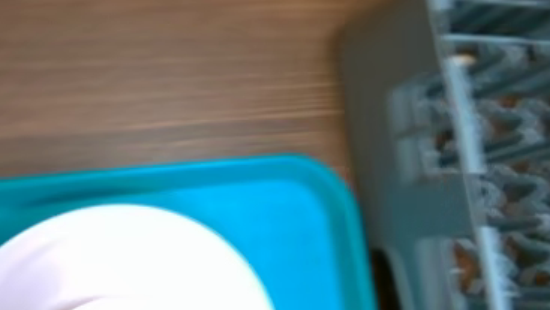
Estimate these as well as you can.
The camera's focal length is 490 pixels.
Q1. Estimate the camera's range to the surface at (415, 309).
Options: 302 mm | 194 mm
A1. 302 mm

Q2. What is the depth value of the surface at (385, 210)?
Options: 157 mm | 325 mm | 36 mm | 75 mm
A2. 325 mm

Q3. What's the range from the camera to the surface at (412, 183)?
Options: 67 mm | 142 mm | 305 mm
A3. 305 mm

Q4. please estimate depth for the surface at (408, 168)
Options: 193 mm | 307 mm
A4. 307 mm

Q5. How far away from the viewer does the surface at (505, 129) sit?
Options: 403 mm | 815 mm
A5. 403 mm

